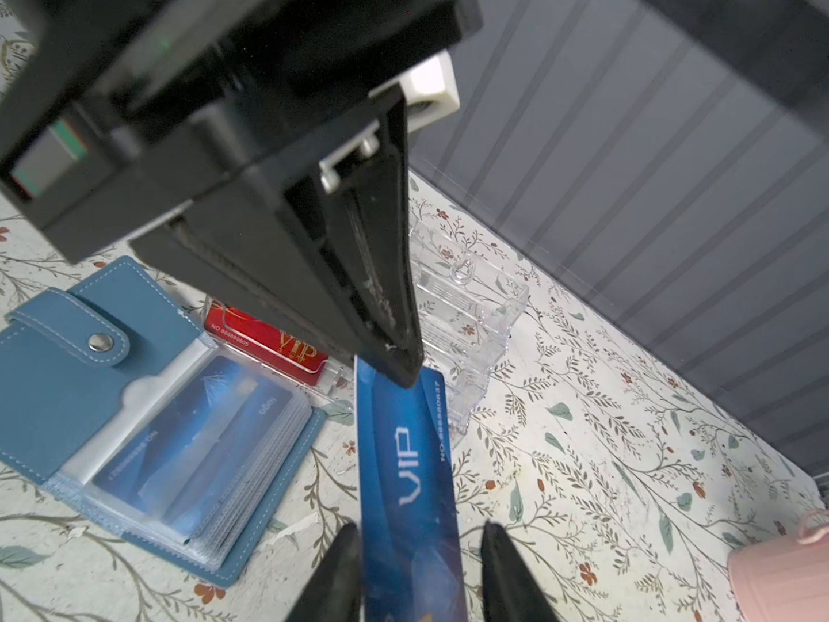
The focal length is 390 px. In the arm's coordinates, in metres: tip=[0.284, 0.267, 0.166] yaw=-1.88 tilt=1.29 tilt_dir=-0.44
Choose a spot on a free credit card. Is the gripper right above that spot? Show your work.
Free credit card: pixel (406, 477)
Going straight down, the gripper lands at: (413, 551)
Offset right in the image ≈ -0.003 m
Offset up in the image ≈ 0.017 m
Image right, in the arm's axes = (cos(yaw), sin(yaw)) = (cos(-1.88), sin(-1.88)) = (-0.304, -0.953)
Image up, in the arm's axes = (-sin(yaw), cos(yaw)) = (0.953, -0.304)
Move = offset right * image right + offset up * image up = -0.003 * (-0.304, -0.953) + 0.017 * (0.953, -0.304) = (0.017, -0.002) m
Target = tip + move = (0.284, 0.267) + (0.017, -0.002) = (0.301, 0.265) m
Distance to move = sqrt(0.017^2 + (-0.002)^2) = 0.017 m
Lined up (within 0.02 m)? 0.017 < 0.02, so yes
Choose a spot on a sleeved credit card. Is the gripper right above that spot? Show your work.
Sleeved credit card: pixel (192, 430)
Going straight down, the gripper lands at: (413, 551)
Offset right in the image ≈ -0.077 m
Offset up in the image ≈ 0.079 m
Image right, in the arm's axes = (cos(yaw), sin(yaw)) = (cos(-1.88), sin(-1.88)) = (-0.304, -0.953)
Image up, in the arm's axes = (-sin(yaw), cos(yaw)) = (0.953, -0.304)
Move = offset right * image right + offset up * image up = -0.077 * (-0.304, -0.953) + 0.079 * (0.953, -0.304) = (0.099, 0.049) m
Target = tip + move = (0.284, 0.267) + (0.099, 0.049) = (0.383, 0.316) m
Distance to move = sqrt(0.099^2 + 0.049^2) = 0.110 m
Lined up (within 0.02 m)? 0.110 >= 0.02, so no
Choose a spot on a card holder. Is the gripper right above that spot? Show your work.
Card holder: pixel (42, 394)
Going straight down, the gripper lands at: (413, 551)
Offset right in the image ≈ -0.141 m
Offset up in the image ≈ 0.077 m
Image right, in the arm's axes = (cos(yaw), sin(yaw)) = (cos(-1.88), sin(-1.88)) = (-0.304, -0.953)
Image up, in the arm's axes = (-sin(yaw), cos(yaw)) = (0.953, -0.304)
Move = offset right * image right + offset up * image up = -0.141 * (-0.304, -0.953) + 0.077 * (0.953, -0.304) = (0.116, 0.111) m
Target = tip + move = (0.284, 0.267) + (0.116, 0.111) = (0.400, 0.378) m
Distance to move = sqrt(0.116^2 + 0.111^2) = 0.161 m
Lined up (within 0.02 m)? 0.161 >= 0.02, so no
